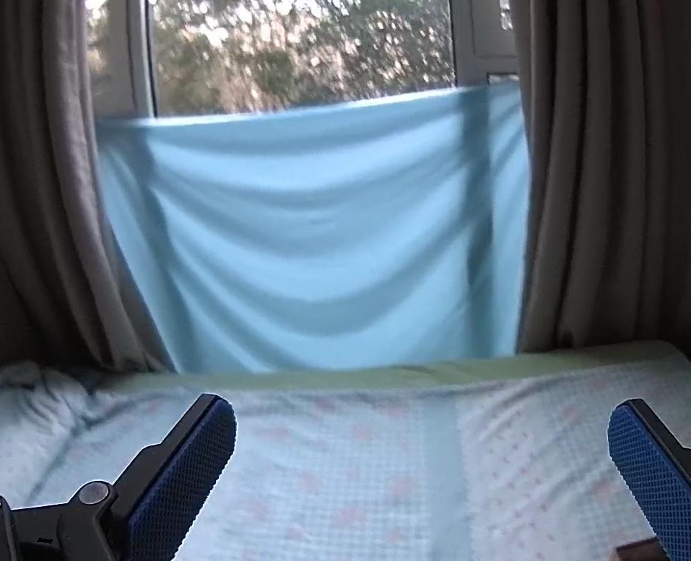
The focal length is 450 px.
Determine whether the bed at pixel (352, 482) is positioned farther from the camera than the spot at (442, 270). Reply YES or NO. NO
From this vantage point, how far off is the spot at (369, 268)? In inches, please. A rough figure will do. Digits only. 47
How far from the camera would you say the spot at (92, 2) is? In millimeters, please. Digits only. 1008
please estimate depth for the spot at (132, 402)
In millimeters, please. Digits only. 1045
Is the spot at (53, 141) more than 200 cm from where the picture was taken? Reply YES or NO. NO
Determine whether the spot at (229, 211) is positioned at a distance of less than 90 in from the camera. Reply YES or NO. YES
